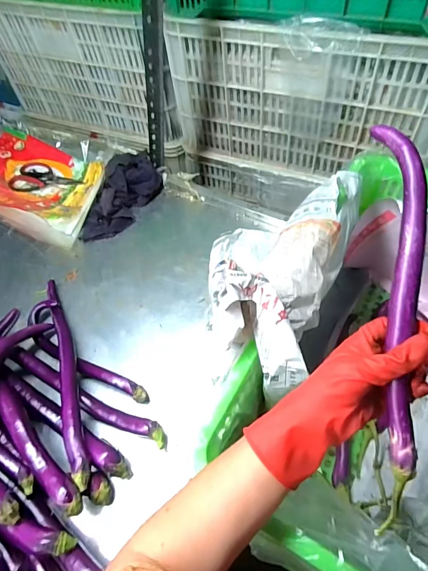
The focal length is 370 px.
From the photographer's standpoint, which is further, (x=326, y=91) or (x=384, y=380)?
(x=326, y=91)

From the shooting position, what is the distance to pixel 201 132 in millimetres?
908

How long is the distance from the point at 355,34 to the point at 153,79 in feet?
1.145

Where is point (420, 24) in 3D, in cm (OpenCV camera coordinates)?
(32.2, -40.5, 56.8)

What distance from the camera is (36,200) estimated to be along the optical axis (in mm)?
807

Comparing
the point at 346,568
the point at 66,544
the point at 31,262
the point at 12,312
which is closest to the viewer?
the point at 346,568

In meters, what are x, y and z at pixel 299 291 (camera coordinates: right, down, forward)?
(0.119, 0.008, 0.510)

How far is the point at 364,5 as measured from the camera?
0.579 metres

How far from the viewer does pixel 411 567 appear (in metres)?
0.350

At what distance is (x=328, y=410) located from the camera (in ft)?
1.074

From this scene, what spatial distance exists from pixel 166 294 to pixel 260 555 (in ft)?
1.350

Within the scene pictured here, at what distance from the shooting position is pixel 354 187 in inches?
24.04

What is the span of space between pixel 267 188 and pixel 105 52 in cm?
49.2

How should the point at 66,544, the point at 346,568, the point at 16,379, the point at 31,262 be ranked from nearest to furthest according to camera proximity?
1. the point at 346,568
2. the point at 66,544
3. the point at 16,379
4. the point at 31,262

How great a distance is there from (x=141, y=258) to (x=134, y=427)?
32.3cm

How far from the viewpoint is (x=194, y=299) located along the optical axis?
0.660 m

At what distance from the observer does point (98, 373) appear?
0.568 metres

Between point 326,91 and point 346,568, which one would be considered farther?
point 326,91

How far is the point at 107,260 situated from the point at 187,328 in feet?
0.734

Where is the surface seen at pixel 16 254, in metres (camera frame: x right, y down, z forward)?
(-0.409, -0.063, 0.757)

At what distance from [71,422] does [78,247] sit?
0.373 meters

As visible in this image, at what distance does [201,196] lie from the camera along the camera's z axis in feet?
2.569
